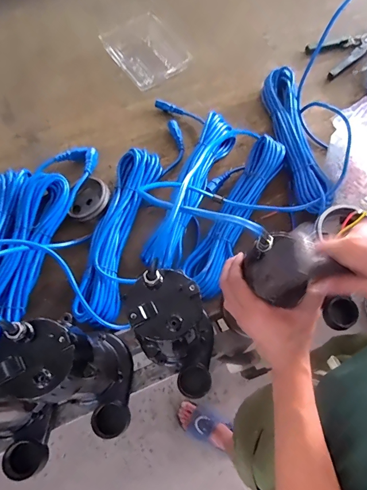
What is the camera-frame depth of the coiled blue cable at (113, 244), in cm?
63.8
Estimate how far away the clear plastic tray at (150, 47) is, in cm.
79.0
